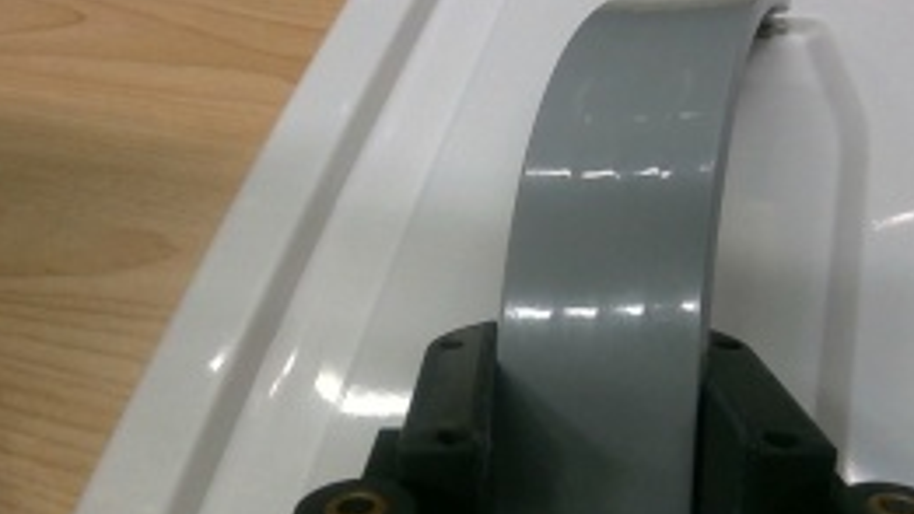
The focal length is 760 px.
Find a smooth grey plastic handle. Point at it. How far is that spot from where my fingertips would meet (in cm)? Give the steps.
Where the fingertips would meet: at (566, 400), depth ≈ 11.2 cm
Smooth grey plastic handle: at (625, 166), depth ≈ 8.7 cm
Ahead = object depth − fingertip depth = 8.7 − 11.2 = -2.5 cm
Right of the fingertips ≈ 0.5 cm
Down from the fingertips ≈ -2.8 cm
Straight-line distance = √(ahead² + right² + down²) = √((-2.5)² + 0.5² + (-2.8)²) = 3.8 cm
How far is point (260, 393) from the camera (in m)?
0.138
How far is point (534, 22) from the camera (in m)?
0.173
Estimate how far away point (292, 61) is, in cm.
18.0
